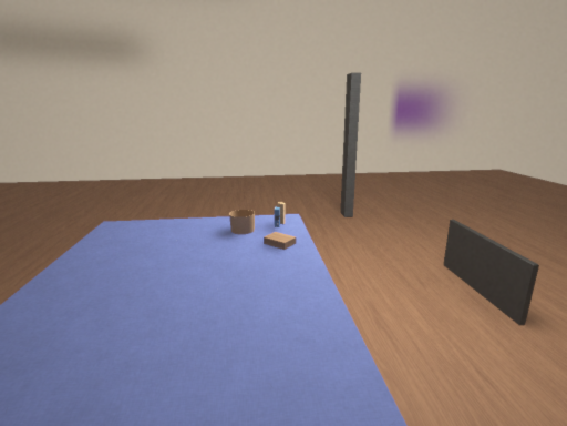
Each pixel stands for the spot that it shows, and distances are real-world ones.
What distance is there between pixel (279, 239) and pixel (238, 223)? approx. 15.6 centimeters
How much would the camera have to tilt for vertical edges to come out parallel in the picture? approx. 17 deg
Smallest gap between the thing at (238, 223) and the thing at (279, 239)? approx. 8.7 centimeters
